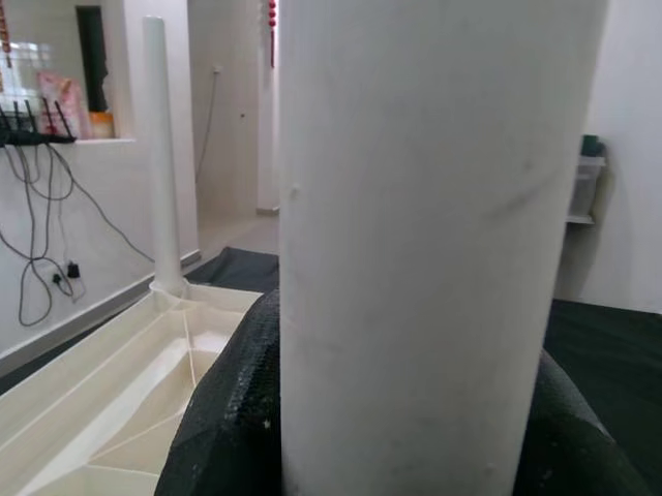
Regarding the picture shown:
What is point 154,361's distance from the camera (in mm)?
526

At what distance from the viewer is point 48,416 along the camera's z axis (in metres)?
0.412

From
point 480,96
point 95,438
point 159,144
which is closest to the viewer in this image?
point 480,96

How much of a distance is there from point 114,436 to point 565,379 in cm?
44.5

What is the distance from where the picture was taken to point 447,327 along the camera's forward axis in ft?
0.189

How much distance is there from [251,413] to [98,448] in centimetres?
42.2

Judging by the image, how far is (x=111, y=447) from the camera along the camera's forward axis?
1.252 feet

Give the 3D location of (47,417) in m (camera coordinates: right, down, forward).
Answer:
(-0.276, 0.171, 0.411)

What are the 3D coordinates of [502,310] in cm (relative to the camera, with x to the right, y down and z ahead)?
(2.4, 0.9, 5.8)

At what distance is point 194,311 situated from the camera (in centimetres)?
62.0

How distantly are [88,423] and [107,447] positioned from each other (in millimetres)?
43

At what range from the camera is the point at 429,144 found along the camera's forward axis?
52 millimetres

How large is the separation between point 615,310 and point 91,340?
86.7 cm

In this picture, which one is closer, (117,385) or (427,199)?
(427,199)

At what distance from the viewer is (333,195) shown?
5.7cm

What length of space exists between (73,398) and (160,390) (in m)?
0.084

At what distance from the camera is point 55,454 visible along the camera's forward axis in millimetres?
379

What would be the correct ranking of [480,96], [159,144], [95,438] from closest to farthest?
[480,96], [95,438], [159,144]

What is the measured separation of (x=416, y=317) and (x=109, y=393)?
0.501 metres

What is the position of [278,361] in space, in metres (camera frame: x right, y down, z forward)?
(-0.008, 0.018, 0.065)

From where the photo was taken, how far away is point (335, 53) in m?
0.052

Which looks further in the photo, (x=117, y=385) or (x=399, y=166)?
(x=117, y=385)

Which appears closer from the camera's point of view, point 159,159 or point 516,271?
point 516,271
